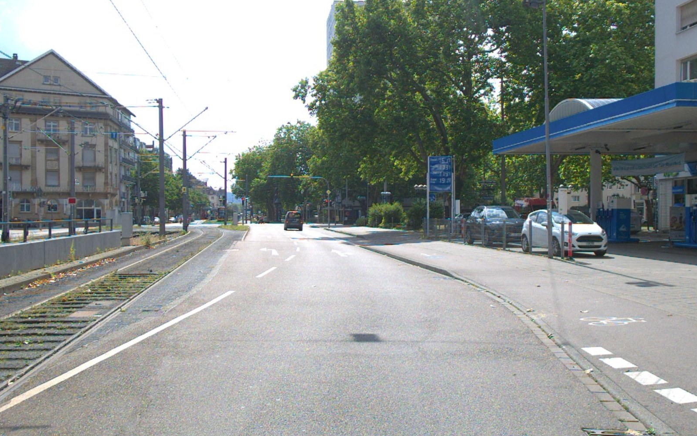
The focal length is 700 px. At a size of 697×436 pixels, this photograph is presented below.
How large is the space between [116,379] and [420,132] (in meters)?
52.8

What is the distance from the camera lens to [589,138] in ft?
101

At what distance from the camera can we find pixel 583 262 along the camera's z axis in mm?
19479

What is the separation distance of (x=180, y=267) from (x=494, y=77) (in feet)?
124

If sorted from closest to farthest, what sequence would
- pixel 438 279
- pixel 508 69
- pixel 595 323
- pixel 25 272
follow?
pixel 595 323 → pixel 25 272 → pixel 438 279 → pixel 508 69

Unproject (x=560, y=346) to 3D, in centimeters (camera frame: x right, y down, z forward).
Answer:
(262, 151, 866)

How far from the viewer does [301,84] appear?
5428cm

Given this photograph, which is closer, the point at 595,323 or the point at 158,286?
the point at 595,323

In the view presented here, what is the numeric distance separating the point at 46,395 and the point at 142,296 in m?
7.12

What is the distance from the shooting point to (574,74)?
5256 cm

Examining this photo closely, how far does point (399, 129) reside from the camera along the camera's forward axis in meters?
51.0

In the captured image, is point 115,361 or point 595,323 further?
point 595,323

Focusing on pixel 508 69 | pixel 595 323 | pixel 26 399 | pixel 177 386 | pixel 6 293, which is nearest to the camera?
pixel 26 399

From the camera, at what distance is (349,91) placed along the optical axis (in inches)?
2141

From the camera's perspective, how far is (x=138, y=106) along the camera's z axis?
128ft

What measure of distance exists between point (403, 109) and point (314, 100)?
7.28 m

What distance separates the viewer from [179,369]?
6986mm

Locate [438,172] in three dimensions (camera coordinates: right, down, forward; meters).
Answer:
(5.01, -2.39, 39.01)

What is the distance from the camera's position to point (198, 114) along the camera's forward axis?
39340mm

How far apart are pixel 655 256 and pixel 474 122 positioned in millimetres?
31081

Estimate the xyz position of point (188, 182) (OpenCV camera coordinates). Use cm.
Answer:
(-1233, -260, 5384)

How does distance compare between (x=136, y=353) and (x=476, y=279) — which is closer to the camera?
(x=136, y=353)

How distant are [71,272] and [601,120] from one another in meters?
18.1
